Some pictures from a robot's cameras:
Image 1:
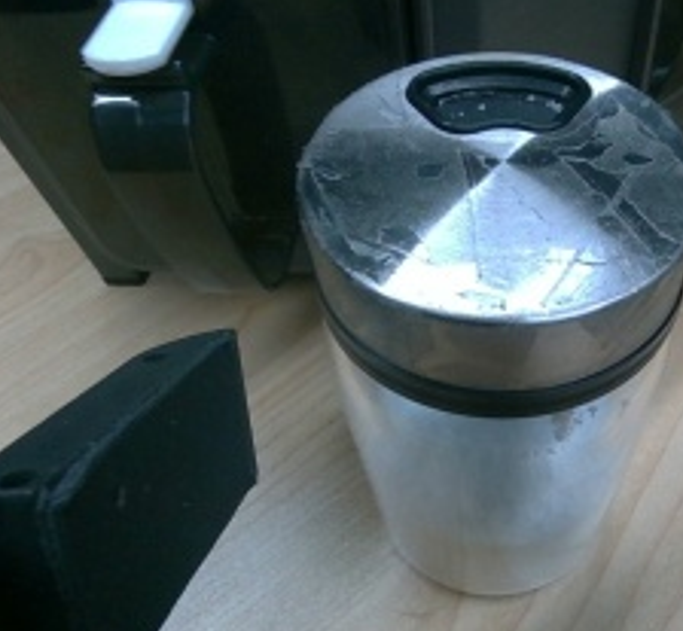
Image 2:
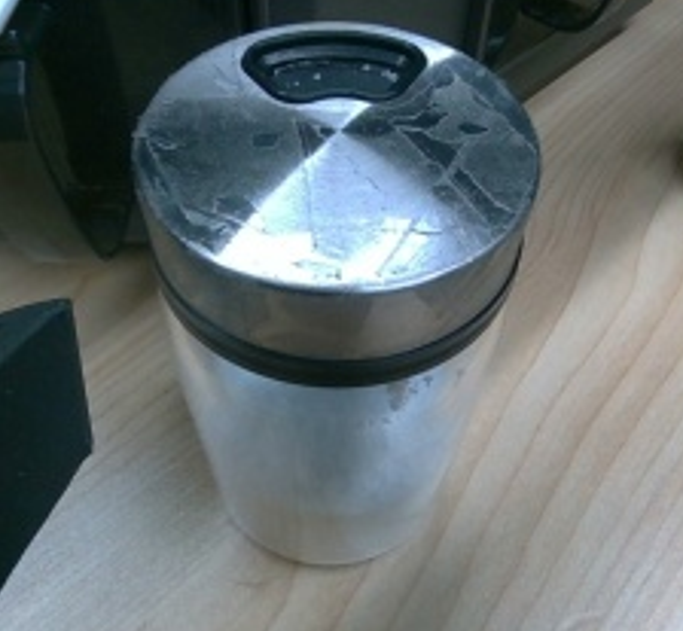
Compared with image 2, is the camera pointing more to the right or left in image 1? left
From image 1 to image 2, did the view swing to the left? no
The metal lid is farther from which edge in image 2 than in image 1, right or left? right
